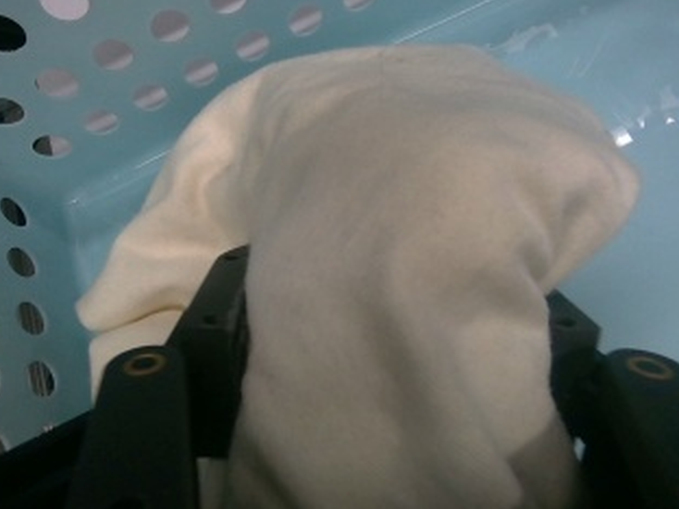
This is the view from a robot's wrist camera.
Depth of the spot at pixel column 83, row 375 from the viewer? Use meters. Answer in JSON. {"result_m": 0.116}
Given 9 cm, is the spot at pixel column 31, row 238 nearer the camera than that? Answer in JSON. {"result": false}
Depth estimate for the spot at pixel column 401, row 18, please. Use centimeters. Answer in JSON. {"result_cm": 12.9}
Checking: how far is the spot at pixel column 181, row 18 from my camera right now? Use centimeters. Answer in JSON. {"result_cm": 10.6}
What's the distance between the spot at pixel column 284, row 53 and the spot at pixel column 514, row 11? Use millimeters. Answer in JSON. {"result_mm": 67}
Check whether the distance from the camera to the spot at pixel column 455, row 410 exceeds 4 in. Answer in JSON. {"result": false}
